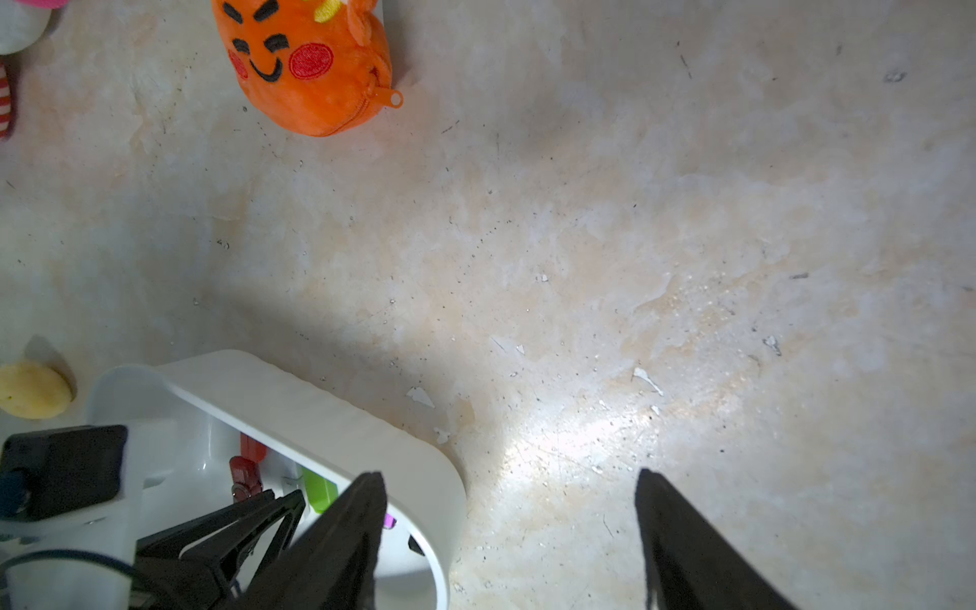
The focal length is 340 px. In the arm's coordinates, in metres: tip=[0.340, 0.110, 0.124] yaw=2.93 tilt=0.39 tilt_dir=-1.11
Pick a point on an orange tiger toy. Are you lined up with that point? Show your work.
Orange tiger toy: at (306, 49)
Where the gripper would land: (546, 357)
Gap right in the image ~ -0.104 m
Gap up in the image ~ 0.143 m
Image right, in the arm's axes = (cos(yaw), sin(yaw)) = (cos(2.93), sin(2.93)) = (-0.978, 0.210)
Image up, in the arm's axes = (-sin(yaw), cos(yaw)) = (-0.210, -0.978)
Move = gap right * image right + gap up * image up = -0.104 * (-0.978, 0.210) + 0.143 * (-0.210, -0.978) = (0.072, -0.162) m
Target = tip + move = (0.340, 0.110) + (0.072, -0.162) = (0.412, -0.052) m
Distance to move = sqrt(0.072**2 + (-0.162)**2) = 0.177 m
Lined up (within 0.02 m)? 0.177 >= 0.02, so no
